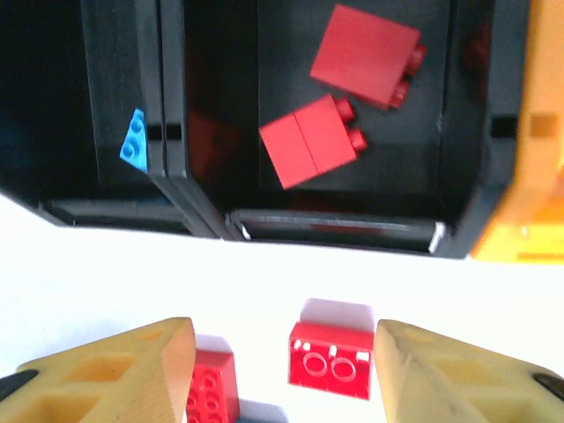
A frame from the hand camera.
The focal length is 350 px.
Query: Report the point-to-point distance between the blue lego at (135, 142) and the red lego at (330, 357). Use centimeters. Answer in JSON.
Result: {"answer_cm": 17}
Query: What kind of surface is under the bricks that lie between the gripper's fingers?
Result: They are on a plain white surface.
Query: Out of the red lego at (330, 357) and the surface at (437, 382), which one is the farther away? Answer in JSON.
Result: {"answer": "red lego at (330, 357)"}
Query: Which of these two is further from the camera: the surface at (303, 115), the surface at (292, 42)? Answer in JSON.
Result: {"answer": "surface at (292, 42)"}
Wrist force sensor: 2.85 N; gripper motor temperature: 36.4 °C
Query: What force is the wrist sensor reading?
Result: 2.85 N
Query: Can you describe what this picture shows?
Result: A gripper's two fingers are seen over a white surface with toy building bricks on it, next to black bins that hold more bricks and an orange bin at the right edge.
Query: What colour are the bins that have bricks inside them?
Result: The bins with bricks inside are black.
